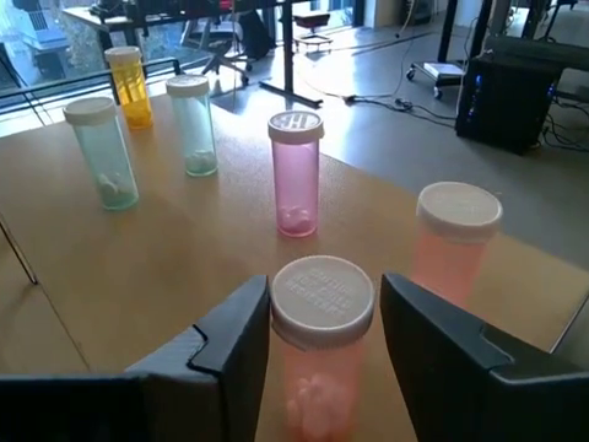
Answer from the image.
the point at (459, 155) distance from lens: 231 cm
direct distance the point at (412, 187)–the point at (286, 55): 165 cm
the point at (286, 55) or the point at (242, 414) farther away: The point at (286, 55)
